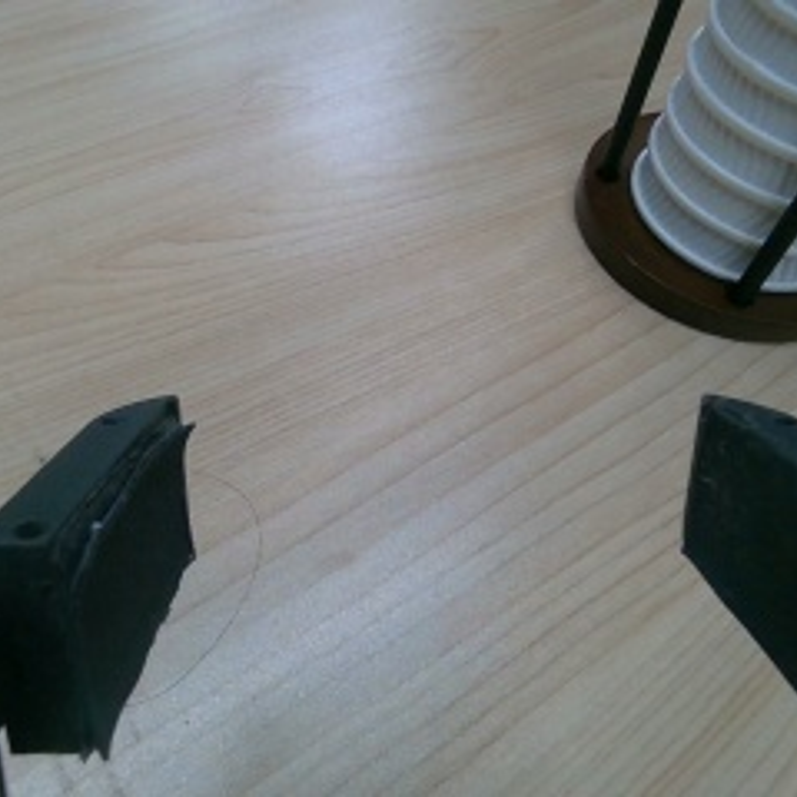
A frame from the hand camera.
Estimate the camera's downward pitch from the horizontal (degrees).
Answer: around 56 degrees
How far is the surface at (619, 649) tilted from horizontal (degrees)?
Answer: around 0 degrees
